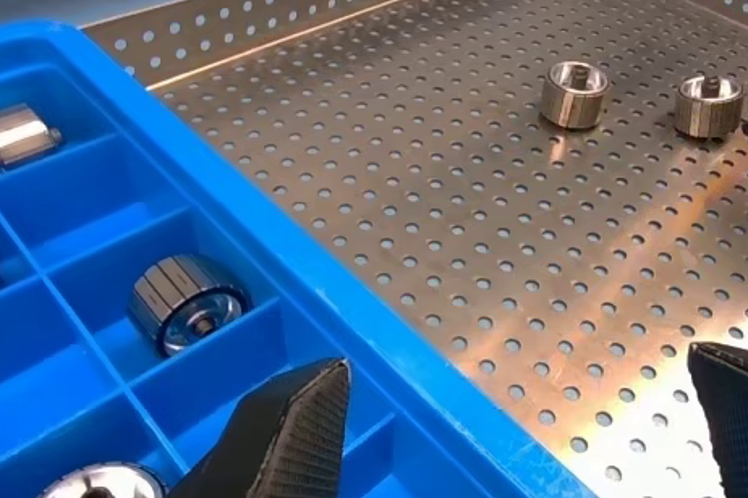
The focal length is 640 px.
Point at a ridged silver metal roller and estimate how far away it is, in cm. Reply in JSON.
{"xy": [708, 105], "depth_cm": 35.6}
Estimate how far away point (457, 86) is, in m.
0.385
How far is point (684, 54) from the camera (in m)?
0.434
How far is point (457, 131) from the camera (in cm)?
35.6
